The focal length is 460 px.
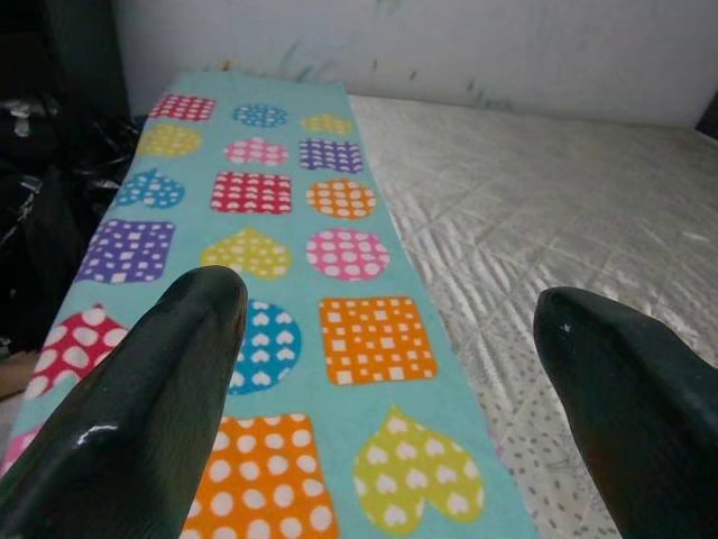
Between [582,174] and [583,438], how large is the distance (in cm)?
115.6

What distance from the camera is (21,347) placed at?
34.74 inches

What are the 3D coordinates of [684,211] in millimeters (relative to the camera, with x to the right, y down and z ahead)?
(722, -133, 1025)

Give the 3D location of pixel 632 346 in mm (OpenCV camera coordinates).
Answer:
(42, 12, 71)

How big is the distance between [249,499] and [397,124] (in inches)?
37.67

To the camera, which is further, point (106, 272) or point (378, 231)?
point (378, 231)

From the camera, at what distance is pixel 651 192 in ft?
3.552

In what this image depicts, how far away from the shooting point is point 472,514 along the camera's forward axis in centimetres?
41.2

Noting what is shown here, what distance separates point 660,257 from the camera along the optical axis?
840 millimetres

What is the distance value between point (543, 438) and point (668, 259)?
542mm

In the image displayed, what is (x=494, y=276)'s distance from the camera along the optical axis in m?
0.705

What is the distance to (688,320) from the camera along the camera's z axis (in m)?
0.697

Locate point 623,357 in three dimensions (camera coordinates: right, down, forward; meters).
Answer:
(0.040, 0.013, 0.071)

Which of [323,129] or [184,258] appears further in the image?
[323,129]

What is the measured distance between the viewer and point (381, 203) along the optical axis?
2.684 ft

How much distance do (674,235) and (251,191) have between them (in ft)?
2.744

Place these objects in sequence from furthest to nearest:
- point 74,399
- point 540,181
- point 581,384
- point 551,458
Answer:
1. point 540,181
2. point 551,458
3. point 581,384
4. point 74,399

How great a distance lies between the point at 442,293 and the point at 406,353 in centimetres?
13.8

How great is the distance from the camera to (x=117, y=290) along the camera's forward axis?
55.4 centimetres

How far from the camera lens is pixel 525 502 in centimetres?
43.4

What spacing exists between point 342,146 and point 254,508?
0.749 meters

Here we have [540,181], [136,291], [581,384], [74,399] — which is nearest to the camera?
[74,399]

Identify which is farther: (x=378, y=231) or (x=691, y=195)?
(x=691, y=195)
